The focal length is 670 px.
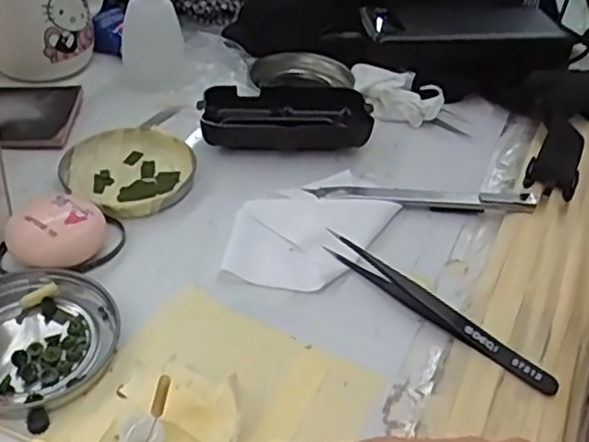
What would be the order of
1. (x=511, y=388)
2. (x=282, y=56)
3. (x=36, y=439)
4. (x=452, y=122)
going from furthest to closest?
(x=282, y=56) → (x=452, y=122) → (x=511, y=388) → (x=36, y=439)

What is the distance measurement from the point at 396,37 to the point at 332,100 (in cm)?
7.5

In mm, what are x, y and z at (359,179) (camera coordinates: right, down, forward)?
(40, -25, 415)

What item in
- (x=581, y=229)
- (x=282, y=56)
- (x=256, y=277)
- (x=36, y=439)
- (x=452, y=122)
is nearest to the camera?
(x=36, y=439)

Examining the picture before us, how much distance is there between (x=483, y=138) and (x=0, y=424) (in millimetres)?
350

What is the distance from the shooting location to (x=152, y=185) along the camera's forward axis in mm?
398

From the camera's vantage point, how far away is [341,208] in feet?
1.280

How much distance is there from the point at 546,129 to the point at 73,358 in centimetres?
34.3

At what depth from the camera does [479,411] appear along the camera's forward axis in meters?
0.300

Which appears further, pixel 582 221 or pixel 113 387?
pixel 582 221

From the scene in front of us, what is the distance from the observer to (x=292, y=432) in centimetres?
28.3

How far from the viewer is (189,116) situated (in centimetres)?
45.4

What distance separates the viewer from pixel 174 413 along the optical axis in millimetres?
246

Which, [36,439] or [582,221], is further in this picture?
[582,221]

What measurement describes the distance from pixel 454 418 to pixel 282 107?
24.1 cm

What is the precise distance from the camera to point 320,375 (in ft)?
1.006

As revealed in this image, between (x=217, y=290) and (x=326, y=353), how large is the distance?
64 mm

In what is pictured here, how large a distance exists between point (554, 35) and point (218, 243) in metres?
0.312

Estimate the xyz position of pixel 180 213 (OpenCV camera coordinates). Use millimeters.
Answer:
(-66, -4, 386)

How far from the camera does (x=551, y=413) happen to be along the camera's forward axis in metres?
0.301

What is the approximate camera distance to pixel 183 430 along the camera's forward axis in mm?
241

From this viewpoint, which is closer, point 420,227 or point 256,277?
point 256,277

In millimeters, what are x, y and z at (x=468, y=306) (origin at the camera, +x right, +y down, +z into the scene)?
(89, 44, 346)
